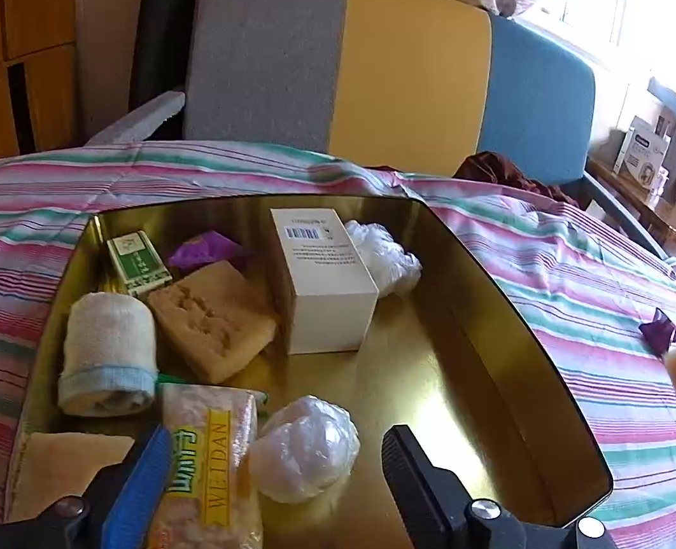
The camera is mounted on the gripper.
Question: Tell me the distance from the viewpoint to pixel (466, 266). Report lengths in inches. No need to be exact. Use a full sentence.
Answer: The distance between the lens and pixel (466, 266) is 11 inches.

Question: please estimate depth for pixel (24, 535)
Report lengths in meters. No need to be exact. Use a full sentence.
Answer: Measured from the camera, pixel (24, 535) is 0.05 meters away.

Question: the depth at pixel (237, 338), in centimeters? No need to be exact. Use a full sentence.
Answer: From the viewpoint of this photo, pixel (237, 338) is 21 centimeters away.

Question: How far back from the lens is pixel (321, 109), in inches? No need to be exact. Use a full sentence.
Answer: Looking through the camera, pixel (321, 109) is about 36 inches away.

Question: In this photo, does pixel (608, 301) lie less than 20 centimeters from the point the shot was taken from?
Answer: Nope.

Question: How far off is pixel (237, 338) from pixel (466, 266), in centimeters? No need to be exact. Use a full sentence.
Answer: A string stretched from pixel (466, 266) to pixel (237, 338) would measure 17 centimeters.

